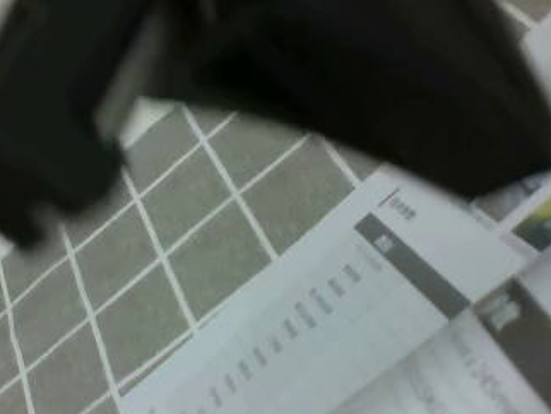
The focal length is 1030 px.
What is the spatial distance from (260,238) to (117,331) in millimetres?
69

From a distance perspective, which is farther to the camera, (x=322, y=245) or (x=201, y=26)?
(x=322, y=245)

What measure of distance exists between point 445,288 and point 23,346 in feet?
0.658

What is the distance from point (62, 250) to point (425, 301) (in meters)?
0.204

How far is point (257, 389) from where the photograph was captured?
33.0 cm

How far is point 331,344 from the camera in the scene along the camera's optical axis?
0.324 meters

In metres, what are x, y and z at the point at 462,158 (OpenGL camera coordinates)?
(0.030, 0.008, -0.173)

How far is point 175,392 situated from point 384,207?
95 millimetres

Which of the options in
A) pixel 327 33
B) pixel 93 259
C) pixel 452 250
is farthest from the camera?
pixel 93 259

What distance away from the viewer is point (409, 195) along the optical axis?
348mm

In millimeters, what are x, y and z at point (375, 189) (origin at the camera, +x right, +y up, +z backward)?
(34, 6, -362)

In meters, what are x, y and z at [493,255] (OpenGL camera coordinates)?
(0.063, -0.015, -0.313)

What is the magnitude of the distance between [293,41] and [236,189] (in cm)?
24.8

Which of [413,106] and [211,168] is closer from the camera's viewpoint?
[413,106]

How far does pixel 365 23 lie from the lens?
6.34 inches

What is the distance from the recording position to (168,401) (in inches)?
13.94

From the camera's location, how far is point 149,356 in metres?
0.379

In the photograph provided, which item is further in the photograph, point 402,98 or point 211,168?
point 211,168

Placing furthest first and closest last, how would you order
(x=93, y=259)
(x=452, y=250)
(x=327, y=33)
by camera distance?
(x=93, y=259) → (x=452, y=250) → (x=327, y=33)

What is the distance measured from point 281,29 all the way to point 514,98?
3.8cm

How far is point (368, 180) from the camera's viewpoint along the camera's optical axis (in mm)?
368

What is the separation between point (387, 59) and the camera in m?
0.164

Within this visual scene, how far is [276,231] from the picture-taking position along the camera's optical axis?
0.381 metres
